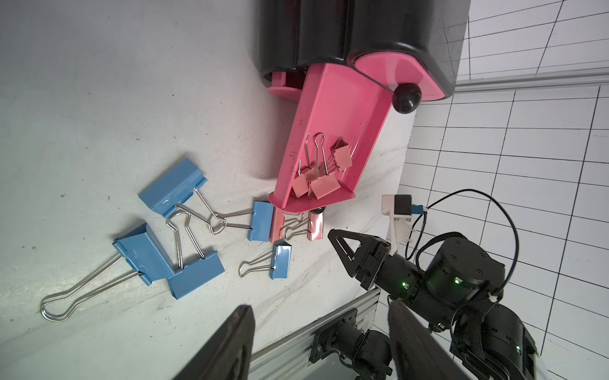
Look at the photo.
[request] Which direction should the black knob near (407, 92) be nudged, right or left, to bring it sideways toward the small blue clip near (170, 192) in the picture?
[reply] left
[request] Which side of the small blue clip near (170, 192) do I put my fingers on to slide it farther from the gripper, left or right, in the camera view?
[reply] right
